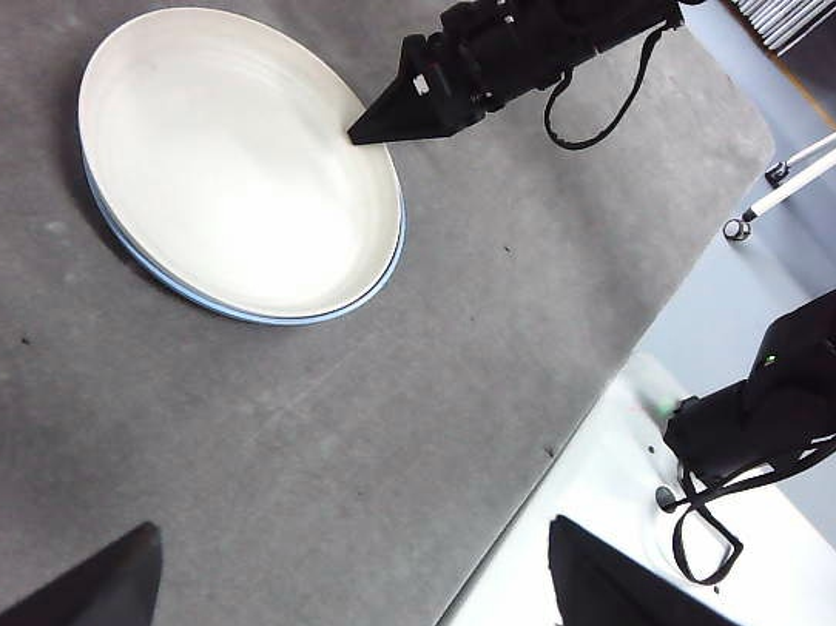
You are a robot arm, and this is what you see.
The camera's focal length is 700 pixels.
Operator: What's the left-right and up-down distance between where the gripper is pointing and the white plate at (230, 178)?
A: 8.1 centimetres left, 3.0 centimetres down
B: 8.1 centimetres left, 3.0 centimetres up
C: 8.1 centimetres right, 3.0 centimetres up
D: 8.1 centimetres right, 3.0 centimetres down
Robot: B
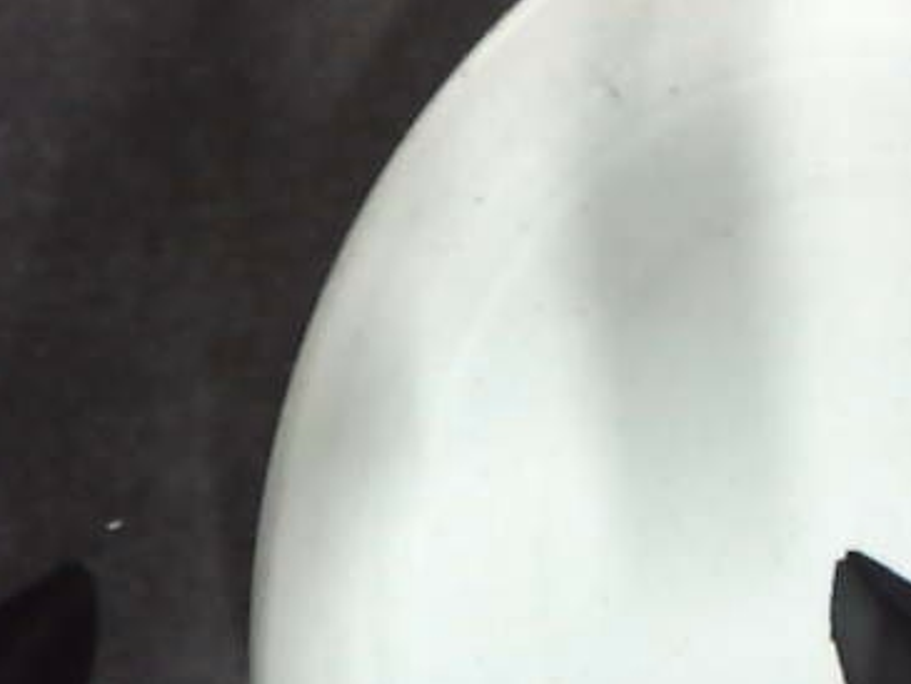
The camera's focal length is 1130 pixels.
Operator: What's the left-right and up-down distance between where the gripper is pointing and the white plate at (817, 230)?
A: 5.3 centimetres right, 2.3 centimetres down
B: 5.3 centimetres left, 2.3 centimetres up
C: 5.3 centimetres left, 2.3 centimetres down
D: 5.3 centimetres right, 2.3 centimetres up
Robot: D
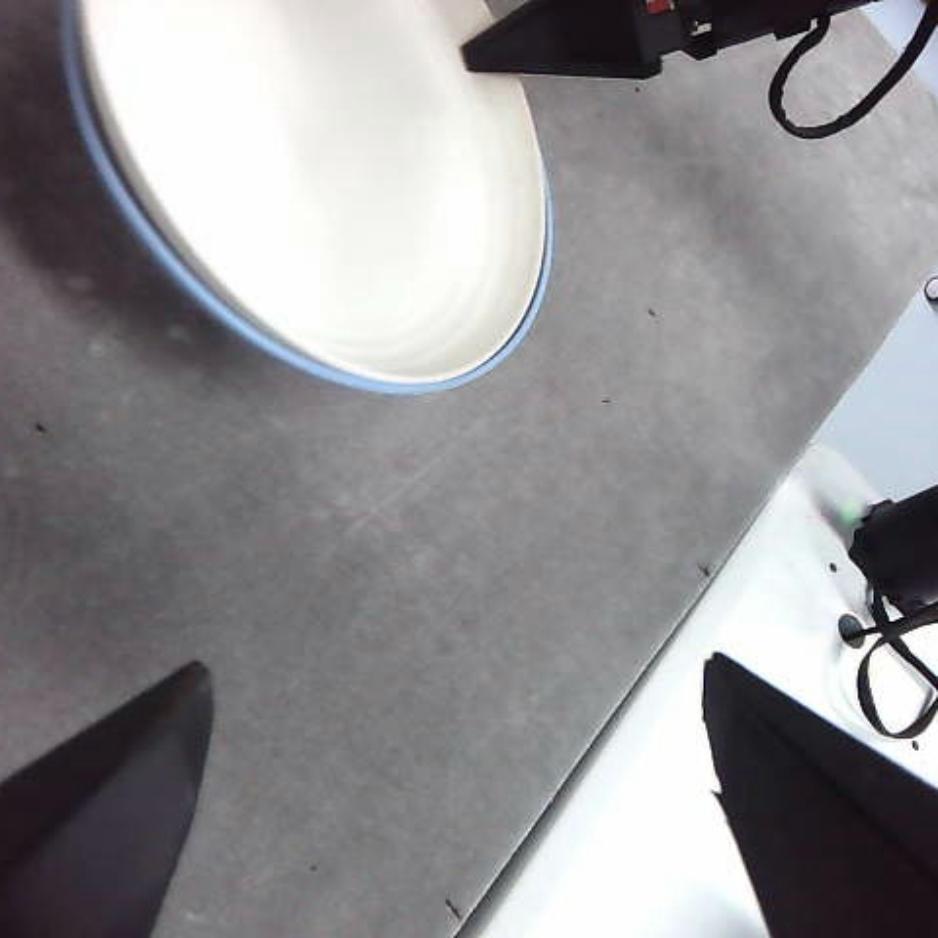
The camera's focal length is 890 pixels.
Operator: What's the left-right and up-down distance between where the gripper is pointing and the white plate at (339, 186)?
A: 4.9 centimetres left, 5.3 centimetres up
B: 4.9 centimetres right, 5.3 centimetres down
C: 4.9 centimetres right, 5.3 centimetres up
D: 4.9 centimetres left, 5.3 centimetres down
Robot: A
